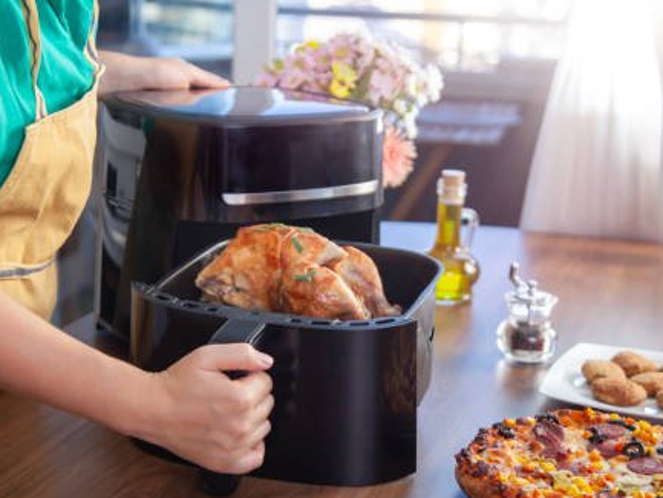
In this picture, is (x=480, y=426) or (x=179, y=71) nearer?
(x=480, y=426)

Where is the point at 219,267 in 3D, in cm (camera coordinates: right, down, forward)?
(-10, 2, 108)

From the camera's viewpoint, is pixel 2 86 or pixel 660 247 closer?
pixel 2 86

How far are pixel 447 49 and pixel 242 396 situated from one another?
12.2 ft

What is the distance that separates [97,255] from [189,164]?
23 cm

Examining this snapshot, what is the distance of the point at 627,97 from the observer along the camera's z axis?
230 cm

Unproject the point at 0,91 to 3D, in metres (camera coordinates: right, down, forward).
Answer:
(-0.29, -0.14, 1.02)

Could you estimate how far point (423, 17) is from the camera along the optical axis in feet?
14.1

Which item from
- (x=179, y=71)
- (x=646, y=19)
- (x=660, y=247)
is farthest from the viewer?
(x=646, y=19)

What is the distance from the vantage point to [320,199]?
1.25m

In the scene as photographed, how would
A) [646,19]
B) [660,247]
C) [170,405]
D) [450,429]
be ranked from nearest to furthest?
[170,405]
[450,429]
[660,247]
[646,19]

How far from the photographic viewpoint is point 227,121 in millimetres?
1201

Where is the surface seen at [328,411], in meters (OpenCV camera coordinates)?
(0.00, 0.13, 0.96)

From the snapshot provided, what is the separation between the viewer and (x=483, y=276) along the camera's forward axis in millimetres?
1687

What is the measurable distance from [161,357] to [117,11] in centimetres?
287

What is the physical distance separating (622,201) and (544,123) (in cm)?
23

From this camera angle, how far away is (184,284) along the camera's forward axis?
1.10 meters

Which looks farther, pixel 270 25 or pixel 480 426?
pixel 270 25

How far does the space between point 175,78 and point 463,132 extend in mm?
2780

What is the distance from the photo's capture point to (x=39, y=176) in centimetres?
109

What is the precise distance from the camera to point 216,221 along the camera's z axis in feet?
3.97

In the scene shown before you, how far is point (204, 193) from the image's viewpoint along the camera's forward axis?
1.20m

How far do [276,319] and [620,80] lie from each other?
5.03 ft
